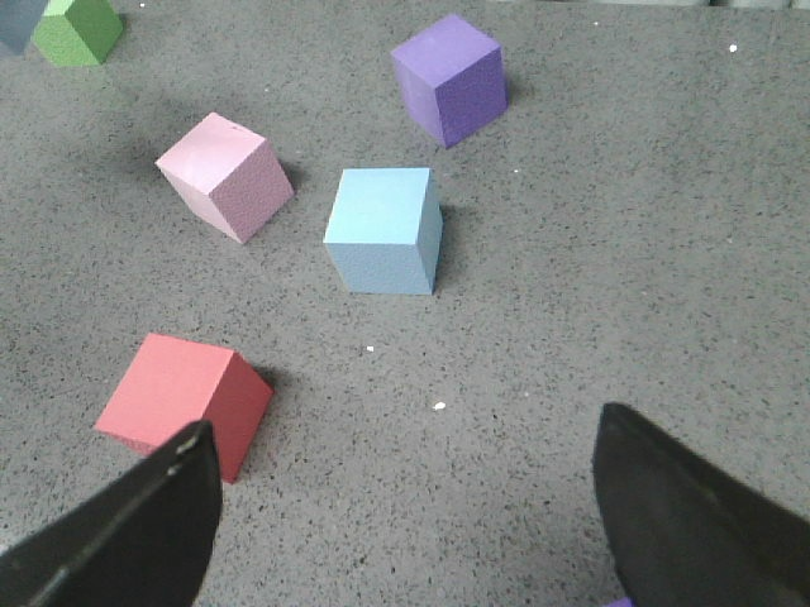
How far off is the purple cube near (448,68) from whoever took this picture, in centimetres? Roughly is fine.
About 45 cm.
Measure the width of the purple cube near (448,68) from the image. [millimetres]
About 85 mm.
